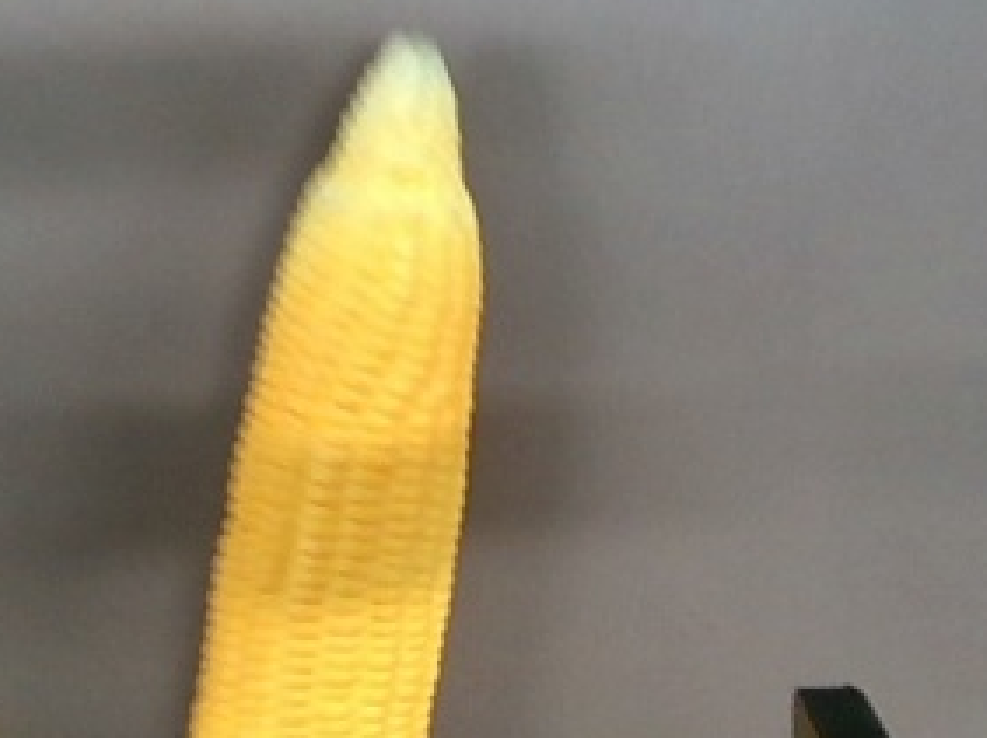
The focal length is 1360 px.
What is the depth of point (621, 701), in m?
0.318
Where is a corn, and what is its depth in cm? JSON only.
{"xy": [334, 561], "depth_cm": 26.4}
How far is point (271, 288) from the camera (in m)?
0.297
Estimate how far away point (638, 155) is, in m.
0.292
